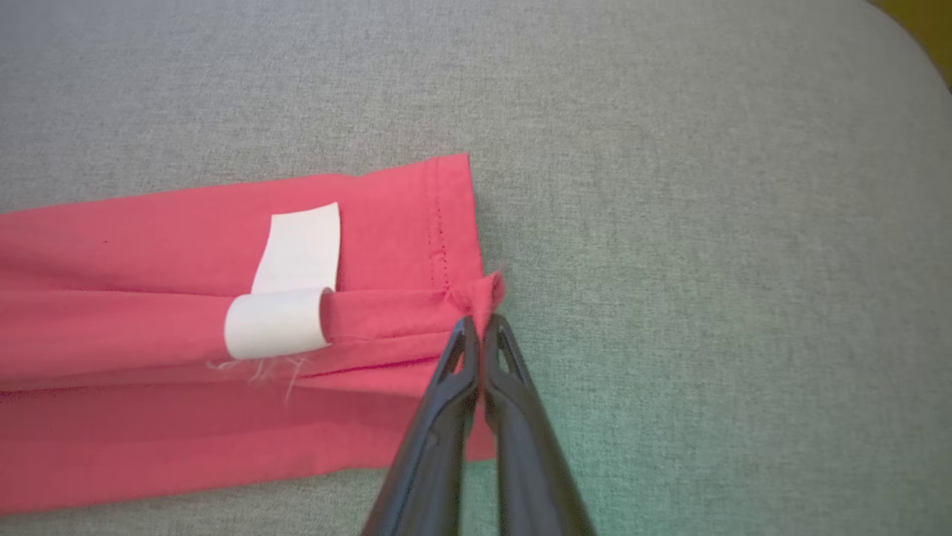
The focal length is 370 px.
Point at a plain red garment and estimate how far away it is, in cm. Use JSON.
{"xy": [140, 418], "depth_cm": 12.7}
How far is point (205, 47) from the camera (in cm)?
18.6
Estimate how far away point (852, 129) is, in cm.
17.3
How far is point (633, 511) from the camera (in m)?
0.13
